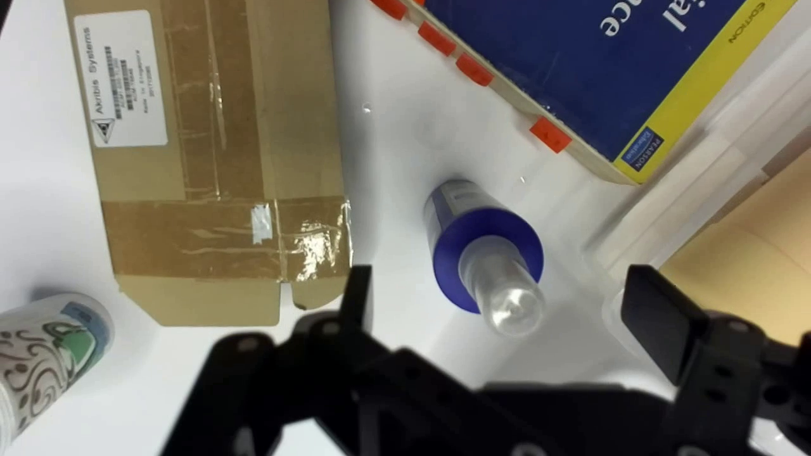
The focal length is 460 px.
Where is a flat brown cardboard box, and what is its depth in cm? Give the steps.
Location: (221, 158)
Opposite edges: (94, 169), (337, 147)
Apparent size = √((337 − 94)² + (169 − 147)²) = 244 px
True size ≈ 15.2 cm
Distance = focal length × true size / apparent size = 460 × 15.2 / 244 = 28.7 cm
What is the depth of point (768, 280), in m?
0.281
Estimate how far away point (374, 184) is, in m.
0.341
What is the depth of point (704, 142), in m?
0.332
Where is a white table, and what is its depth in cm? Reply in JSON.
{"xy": [399, 253], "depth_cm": 35.3}
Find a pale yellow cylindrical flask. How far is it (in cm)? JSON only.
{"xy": [760, 247], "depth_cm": 28.6}
